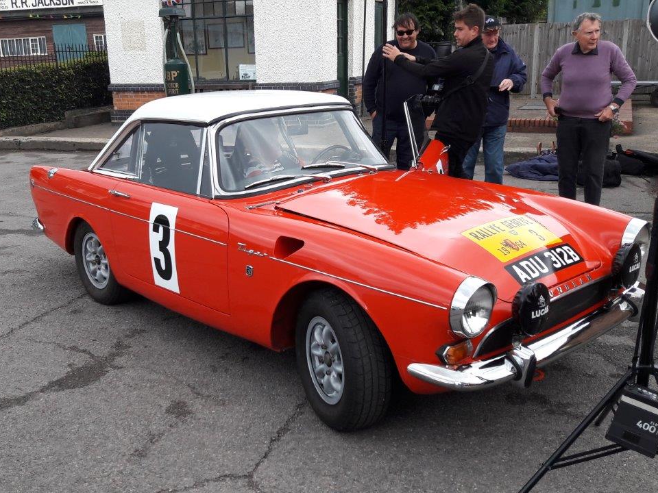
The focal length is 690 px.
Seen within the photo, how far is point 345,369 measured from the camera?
311 centimetres

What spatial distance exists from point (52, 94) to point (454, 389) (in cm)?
1551

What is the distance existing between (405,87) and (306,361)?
395 cm

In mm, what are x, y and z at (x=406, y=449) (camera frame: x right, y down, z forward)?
(349, 926, 3182)

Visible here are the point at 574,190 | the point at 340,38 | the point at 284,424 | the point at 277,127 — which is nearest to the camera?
the point at 284,424

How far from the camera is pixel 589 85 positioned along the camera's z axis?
5966mm

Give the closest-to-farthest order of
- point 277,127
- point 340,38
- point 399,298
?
1. point 399,298
2. point 277,127
3. point 340,38

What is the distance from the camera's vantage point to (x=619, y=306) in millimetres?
3483

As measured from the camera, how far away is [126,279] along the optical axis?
15.1 ft

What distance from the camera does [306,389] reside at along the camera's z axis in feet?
11.4

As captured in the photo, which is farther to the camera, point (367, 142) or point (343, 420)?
point (367, 142)

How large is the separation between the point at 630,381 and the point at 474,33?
3496 millimetres

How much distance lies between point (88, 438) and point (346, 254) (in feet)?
5.06

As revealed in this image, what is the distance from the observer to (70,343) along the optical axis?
4.41 metres

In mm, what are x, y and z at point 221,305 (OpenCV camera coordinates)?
(-586, 324, 3756)

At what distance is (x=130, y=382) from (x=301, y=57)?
413 inches

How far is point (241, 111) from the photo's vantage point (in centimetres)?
421

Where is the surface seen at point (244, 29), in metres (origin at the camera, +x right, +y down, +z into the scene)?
(-1.75, -4.50, 14.25)

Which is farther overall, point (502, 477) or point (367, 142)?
point (367, 142)

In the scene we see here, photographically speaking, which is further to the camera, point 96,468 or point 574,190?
point 574,190

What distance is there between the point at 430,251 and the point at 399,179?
118cm

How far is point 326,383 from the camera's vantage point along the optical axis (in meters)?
3.35

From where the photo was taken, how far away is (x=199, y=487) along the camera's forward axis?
9.54 ft
